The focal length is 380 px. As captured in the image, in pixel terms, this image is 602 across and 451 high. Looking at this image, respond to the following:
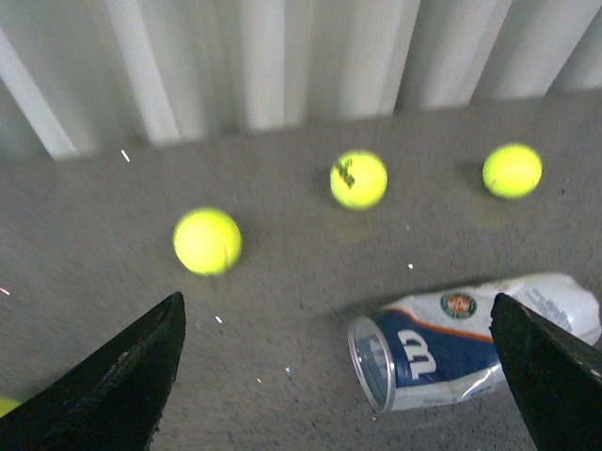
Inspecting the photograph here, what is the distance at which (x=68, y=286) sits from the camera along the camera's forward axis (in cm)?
38.2

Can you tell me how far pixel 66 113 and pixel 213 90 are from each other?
0.614 feet

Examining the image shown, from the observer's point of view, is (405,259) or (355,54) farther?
(355,54)

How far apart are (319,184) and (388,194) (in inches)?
3.57

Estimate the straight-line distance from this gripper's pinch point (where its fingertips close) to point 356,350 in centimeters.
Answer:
24.9

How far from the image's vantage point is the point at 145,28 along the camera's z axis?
0.414m

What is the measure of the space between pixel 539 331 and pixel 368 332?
23.3 centimetres

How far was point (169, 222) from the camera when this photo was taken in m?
0.443

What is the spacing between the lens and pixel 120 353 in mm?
75

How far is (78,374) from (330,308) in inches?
12.62

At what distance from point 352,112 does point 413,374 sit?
0.441 metres

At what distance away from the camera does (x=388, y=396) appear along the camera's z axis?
0.901 feet

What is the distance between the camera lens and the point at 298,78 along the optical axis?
0.522 metres

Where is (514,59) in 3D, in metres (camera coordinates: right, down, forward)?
(0.353, -0.282, 0.611)

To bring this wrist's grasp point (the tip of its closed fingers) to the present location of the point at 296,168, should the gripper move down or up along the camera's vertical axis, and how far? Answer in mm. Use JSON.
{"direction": "up", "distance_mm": 107}

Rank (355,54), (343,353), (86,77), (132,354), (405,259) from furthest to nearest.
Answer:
1. (355,54)
2. (86,77)
3. (405,259)
4. (343,353)
5. (132,354)

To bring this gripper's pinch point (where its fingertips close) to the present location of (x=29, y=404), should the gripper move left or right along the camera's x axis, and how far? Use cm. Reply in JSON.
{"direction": "left", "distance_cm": 5.5}

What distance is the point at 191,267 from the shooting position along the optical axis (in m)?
0.371

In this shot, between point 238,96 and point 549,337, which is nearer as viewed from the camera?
point 549,337

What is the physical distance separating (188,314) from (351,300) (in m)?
0.163

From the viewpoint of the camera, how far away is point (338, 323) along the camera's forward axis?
0.367 meters

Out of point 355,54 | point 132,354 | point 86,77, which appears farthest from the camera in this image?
point 355,54

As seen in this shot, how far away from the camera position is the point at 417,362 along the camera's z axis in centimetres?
27.9

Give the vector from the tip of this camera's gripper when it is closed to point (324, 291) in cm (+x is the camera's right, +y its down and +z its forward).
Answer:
(1.7, 4.2, 28.9)

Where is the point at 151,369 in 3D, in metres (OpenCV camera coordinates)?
(-0.033, 0.031, 0.082)

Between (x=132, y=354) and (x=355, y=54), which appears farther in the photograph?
(x=355, y=54)

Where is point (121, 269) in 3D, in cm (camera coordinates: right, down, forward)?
(-19.0, 4.0, 39.7)
